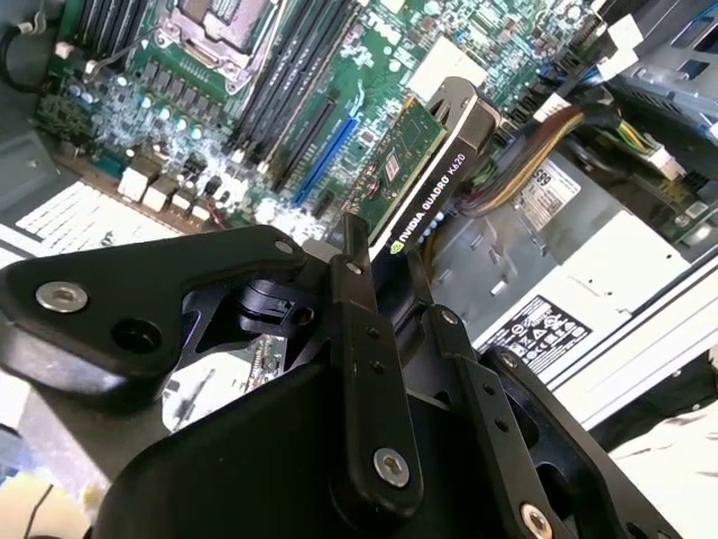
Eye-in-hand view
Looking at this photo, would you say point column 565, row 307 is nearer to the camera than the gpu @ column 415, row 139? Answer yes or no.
no
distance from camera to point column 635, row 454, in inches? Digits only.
32.2
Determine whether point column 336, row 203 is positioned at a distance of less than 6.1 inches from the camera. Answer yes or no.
no
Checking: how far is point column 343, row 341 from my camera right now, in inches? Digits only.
3.3
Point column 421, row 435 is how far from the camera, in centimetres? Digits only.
8.0
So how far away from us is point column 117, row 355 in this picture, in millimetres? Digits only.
62
